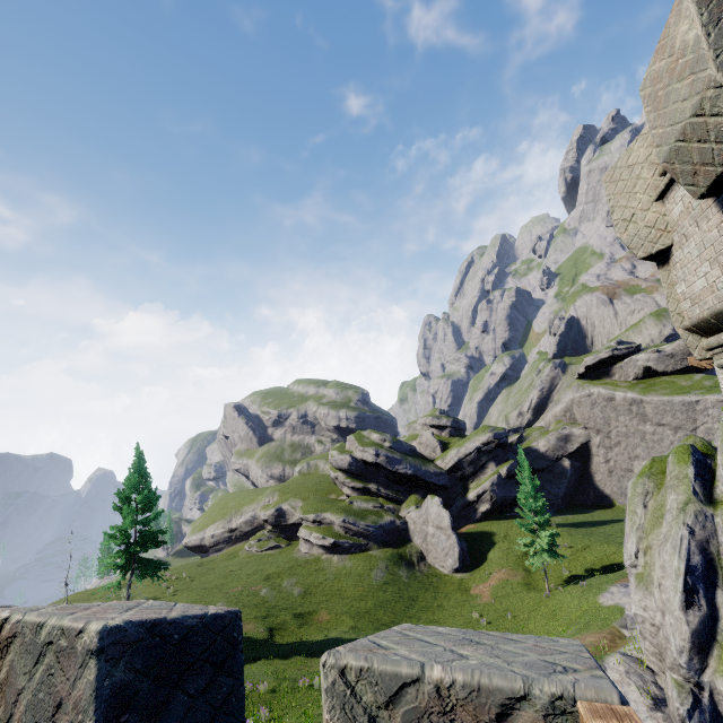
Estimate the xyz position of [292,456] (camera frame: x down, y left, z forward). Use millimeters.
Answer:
(20696, 15063, 78375)

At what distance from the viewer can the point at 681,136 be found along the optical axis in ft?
13.8

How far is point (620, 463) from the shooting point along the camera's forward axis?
174ft

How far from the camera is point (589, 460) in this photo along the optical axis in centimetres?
5744

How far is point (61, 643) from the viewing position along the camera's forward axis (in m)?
2.52

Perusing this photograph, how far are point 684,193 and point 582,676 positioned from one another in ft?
21.1

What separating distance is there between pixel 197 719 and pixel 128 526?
108 feet

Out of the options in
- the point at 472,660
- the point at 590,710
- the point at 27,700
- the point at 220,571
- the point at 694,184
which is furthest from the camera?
the point at 220,571

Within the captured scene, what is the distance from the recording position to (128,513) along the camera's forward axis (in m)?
29.1

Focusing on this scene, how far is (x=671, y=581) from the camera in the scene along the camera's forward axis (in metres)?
15.1

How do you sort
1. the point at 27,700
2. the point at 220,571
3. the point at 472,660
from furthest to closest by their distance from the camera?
the point at 220,571
the point at 27,700
the point at 472,660

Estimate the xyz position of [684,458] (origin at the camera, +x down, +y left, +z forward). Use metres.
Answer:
(5.06, -16.88, 18.92)

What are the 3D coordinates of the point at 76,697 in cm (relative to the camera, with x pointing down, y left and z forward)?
(223, 189, 240)

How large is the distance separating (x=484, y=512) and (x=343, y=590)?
23688mm

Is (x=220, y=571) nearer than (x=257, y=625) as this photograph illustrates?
No

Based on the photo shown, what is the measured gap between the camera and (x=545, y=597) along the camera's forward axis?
3384 centimetres

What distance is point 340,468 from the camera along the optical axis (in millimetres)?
56344

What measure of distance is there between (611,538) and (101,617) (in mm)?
52081

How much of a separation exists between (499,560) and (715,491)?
31.3 meters

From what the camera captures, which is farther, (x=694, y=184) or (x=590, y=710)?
(x=694, y=184)

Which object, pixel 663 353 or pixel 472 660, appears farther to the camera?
pixel 663 353

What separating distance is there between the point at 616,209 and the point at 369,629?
38188 millimetres

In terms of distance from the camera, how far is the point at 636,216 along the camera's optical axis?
6184 mm
